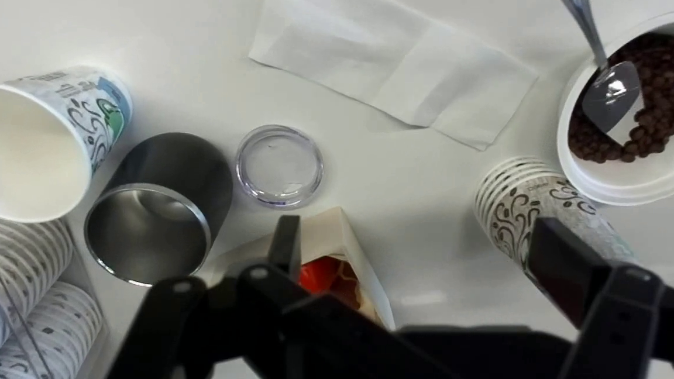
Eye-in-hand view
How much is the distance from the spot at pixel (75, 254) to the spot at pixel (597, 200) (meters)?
0.471 m.
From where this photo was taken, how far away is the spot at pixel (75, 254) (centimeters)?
41.0 cm.
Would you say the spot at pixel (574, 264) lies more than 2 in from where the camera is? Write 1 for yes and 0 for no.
1
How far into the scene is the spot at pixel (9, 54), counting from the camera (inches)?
13.1 in.
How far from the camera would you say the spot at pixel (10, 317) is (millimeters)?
314 mm.
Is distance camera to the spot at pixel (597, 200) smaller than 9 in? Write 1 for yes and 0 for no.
0
